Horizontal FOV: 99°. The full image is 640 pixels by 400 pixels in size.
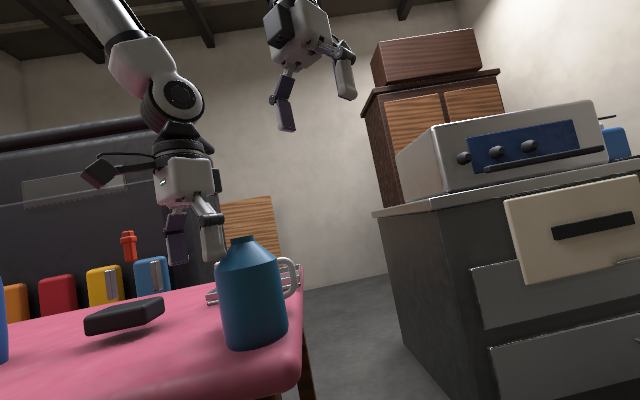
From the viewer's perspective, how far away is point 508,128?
1.31m

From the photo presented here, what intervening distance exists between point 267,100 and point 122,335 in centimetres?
404.8

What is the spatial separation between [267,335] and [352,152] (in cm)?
393.1

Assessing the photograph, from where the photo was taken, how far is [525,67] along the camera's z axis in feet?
11.09

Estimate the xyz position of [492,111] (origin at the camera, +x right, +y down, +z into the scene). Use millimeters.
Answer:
(1821, -934, 2905)

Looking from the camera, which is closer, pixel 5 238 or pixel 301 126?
pixel 5 238

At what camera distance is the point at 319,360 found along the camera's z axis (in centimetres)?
181.9

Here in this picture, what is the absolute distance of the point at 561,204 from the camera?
1027 mm

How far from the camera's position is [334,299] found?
315.8 centimetres

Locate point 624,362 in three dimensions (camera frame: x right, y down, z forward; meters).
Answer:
(1.096, 0.585, 0.991)

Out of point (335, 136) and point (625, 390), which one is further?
point (335, 136)

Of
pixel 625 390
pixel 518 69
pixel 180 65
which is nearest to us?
pixel 625 390

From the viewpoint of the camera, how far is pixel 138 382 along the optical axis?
0.938 feet

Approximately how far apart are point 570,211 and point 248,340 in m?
1.25

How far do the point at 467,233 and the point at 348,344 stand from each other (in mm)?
1343

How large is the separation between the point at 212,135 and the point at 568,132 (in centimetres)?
391.3

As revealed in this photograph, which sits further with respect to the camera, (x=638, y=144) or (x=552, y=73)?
(x=552, y=73)

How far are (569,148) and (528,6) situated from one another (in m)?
3.02

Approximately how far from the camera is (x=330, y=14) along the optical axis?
4.23 m

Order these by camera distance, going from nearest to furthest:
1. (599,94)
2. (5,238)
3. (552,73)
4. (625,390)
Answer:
(625,390)
(5,238)
(599,94)
(552,73)

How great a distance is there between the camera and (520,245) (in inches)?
39.49

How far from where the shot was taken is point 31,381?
0.35 m

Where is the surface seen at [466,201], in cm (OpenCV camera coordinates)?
(54.8, 0.6, 102.8)
